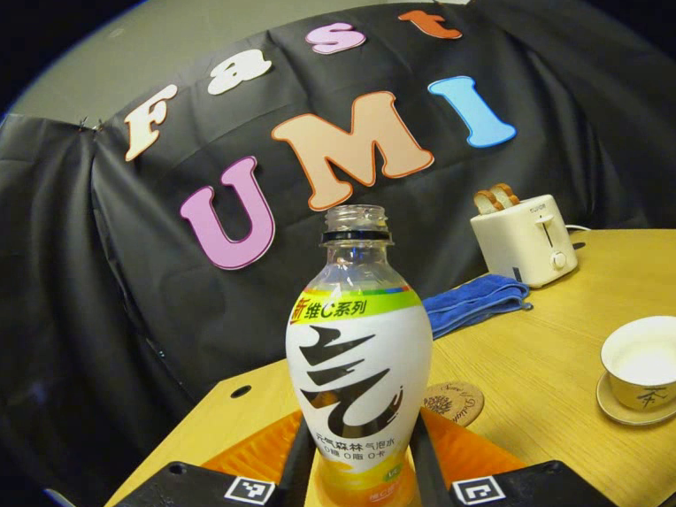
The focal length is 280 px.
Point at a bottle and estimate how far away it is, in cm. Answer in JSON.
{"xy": [358, 364], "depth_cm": 8.9}
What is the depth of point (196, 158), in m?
0.645
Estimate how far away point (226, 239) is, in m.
0.684
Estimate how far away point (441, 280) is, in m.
0.703
